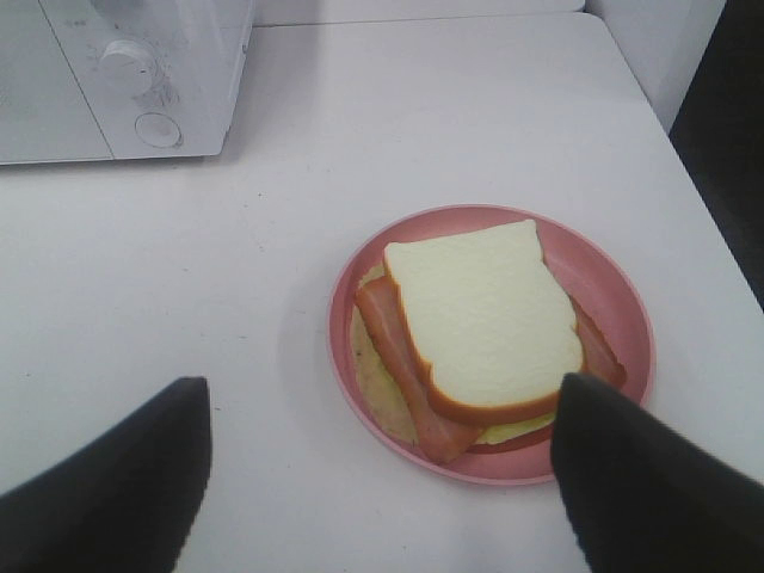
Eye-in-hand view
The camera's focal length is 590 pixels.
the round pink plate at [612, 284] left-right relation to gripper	right
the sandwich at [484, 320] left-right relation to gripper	right
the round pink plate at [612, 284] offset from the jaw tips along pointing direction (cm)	27.1
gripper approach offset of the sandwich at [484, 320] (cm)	22.2
